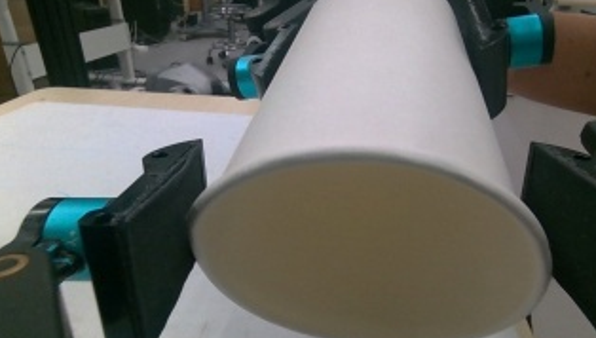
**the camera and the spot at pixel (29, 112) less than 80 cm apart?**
yes

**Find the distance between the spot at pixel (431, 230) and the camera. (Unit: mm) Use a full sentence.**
The spot at pixel (431, 230) is at a depth of 78 mm.

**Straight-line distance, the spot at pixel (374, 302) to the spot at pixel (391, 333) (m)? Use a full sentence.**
The 3D distance between the spot at pixel (374, 302) and the spot at pixel (391, 333) comes to 0.013 m.

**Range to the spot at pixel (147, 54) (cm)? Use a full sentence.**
The spot at pixel (147, 54) sits 329.3 cm from the camera.

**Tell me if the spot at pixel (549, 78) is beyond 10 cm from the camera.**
yes

